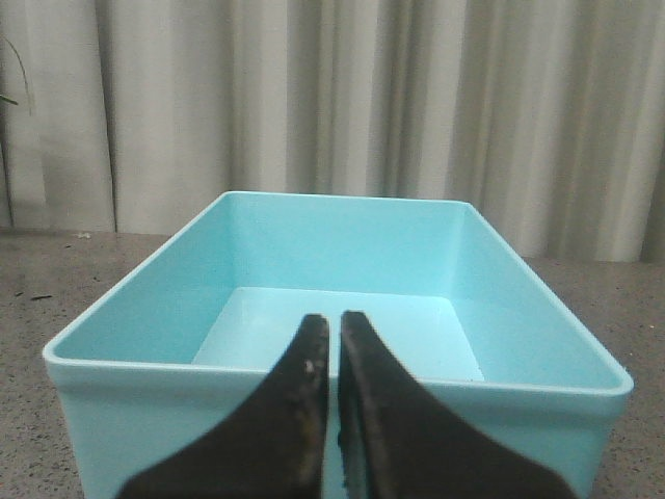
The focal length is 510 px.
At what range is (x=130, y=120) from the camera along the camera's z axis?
25.38 inches

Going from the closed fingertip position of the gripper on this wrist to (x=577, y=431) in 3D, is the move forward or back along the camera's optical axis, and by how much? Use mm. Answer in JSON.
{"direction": "forward", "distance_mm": 87}

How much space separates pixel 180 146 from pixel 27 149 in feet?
0.659

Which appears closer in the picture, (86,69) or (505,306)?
(505,306)

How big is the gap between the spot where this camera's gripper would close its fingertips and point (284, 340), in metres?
0.313

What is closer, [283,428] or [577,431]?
[283,428]

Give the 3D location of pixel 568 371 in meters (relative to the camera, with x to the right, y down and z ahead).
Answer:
(0.113, 0.069, 0.248)

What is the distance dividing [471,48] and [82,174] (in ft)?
1.668

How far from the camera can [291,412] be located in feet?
0.232

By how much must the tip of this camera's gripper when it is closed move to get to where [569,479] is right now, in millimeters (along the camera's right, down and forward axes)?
(98, 71, 97)

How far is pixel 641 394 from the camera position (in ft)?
1.232

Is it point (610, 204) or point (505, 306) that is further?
point (610, 204)

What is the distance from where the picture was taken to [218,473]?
0.054 meters

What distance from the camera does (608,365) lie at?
21.6 cm

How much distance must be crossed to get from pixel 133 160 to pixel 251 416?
64.8 cm

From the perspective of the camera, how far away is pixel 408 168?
0.679m

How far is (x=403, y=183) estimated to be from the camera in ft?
2.259

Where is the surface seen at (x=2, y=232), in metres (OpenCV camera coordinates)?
(-0.429, 0.004, 0.672)

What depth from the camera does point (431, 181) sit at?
2.167 ft

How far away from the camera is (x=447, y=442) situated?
0.062 metres

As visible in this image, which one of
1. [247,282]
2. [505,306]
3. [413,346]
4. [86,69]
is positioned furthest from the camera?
[86,69]

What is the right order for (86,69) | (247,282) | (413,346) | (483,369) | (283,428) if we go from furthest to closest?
1. (86,69)
2. (247,282)
3. (413,346)
4. (483,369)
5. (283,428)

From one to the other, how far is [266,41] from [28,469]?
497 millimetres

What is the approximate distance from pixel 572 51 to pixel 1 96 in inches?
26.95

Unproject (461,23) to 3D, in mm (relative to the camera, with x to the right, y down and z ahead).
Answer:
(150, -239, 601)

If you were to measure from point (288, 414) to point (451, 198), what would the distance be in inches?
24.42

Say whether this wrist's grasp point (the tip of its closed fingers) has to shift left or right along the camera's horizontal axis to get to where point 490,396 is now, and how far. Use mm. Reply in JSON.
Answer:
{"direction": "right", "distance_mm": 61}
